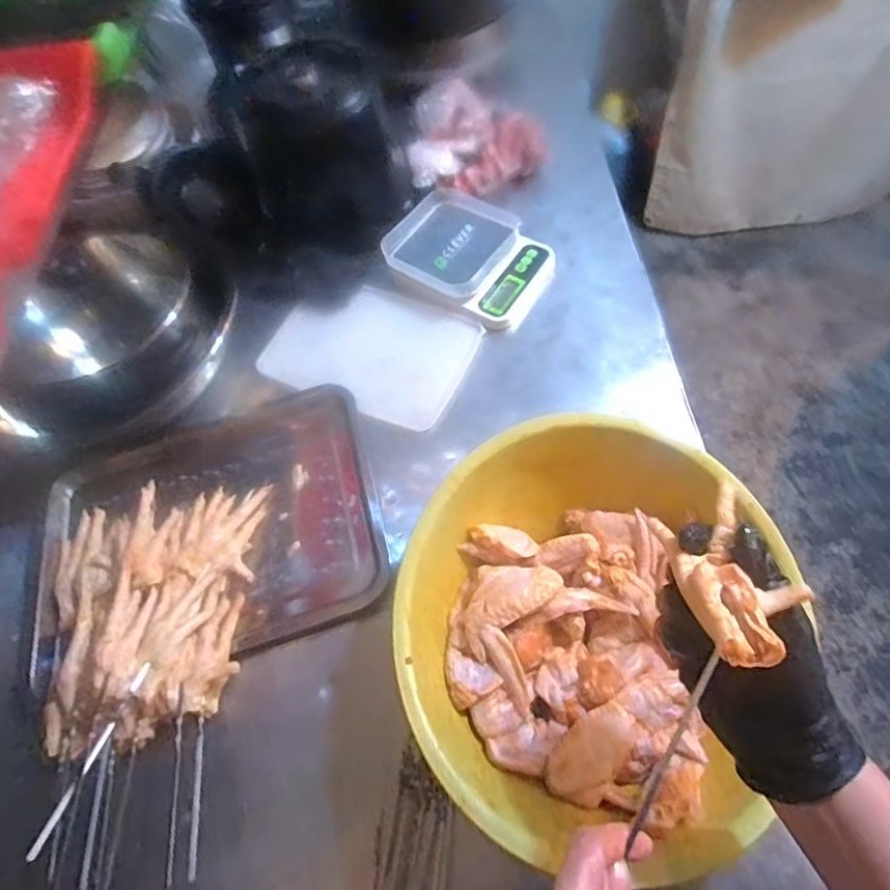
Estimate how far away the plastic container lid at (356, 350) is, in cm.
71.7
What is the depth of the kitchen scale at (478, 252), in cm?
76.9
